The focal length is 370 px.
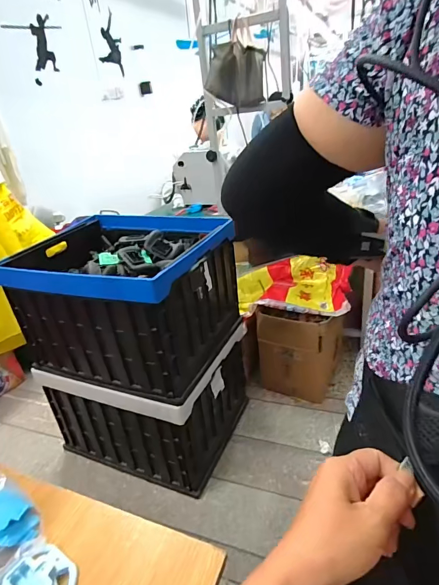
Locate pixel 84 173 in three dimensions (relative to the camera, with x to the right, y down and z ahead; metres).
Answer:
(-0.912, -0.805, 2.517)

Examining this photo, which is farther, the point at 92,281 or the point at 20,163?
the point at 20,163

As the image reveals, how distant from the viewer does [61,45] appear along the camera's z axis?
2.224 meters

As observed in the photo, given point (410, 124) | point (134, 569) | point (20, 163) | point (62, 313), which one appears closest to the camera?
point (410, 124)

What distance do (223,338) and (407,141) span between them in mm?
1094

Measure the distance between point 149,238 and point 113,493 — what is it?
34.42 inches

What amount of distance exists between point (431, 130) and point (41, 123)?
244.8 cm

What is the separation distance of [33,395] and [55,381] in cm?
63.5

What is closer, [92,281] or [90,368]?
[92,281]

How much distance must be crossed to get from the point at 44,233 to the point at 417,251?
1.855m

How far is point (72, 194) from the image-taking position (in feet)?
7.876

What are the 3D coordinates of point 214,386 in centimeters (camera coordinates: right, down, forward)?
(-1.6, 32.9, 129.8)

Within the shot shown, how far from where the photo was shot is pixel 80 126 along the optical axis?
8.010 ft

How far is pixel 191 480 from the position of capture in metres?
1.238

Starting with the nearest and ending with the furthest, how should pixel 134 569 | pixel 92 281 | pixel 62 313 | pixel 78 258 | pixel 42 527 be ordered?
pixel 134 569, pixel 42 527, pixel 92 281, pixel 62 313, pixel 78 258

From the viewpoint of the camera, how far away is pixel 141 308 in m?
0.973

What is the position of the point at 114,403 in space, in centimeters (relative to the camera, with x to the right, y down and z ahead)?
(-34.8, 37.1, 123.7)

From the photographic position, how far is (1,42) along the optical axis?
1.913 meters

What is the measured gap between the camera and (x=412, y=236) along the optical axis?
0.275 m

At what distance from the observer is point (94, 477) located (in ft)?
4.365

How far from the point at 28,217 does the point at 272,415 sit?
1460 millimetres

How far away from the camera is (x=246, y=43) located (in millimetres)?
1339

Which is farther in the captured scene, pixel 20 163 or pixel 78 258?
pixel 20 163
